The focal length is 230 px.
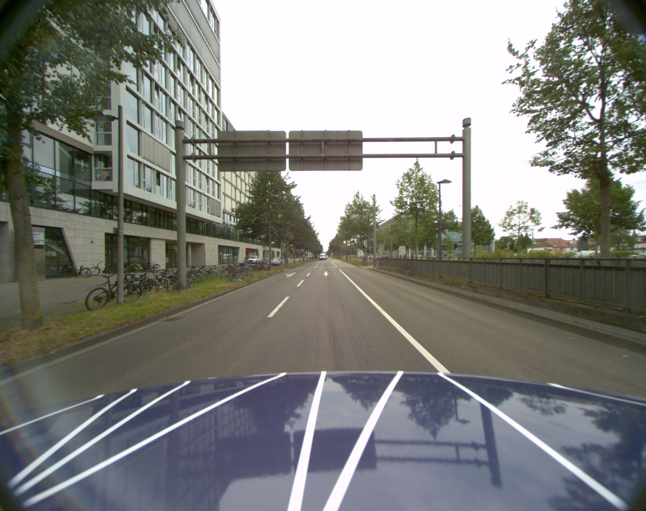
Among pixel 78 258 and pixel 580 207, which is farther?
pixel 78 258

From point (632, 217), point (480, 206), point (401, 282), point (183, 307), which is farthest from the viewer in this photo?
point (480, 206)

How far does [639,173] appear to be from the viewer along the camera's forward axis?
4.56 m

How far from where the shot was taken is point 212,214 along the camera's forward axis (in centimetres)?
3400

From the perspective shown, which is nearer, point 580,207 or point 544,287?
point 544,287

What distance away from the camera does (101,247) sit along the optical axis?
63.0 ft

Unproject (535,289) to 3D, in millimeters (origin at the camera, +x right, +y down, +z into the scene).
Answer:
(5258, 770, 5636)

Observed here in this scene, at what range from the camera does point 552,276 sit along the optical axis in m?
5.23

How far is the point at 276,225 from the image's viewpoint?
31.7 meters

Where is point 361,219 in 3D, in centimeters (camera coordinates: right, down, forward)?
(594, -619, 3620)

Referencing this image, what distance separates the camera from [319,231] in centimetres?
6294

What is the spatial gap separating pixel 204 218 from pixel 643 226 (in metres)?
48.1

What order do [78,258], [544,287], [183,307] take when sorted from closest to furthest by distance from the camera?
1. [544,287]
2. [183,307]
3. [78,258]

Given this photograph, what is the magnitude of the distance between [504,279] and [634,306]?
283 cm

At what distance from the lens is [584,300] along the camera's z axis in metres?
4.60

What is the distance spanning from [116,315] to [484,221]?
53.4 metres

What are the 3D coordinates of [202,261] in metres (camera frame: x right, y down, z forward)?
(-19.24, 0.54, 35.94)

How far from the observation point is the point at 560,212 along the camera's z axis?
26.7 metres

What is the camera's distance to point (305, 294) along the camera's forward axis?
10.00 metres

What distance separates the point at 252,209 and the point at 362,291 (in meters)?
16.7

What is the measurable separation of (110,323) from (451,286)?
35.9 feet

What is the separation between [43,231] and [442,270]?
24.0 m
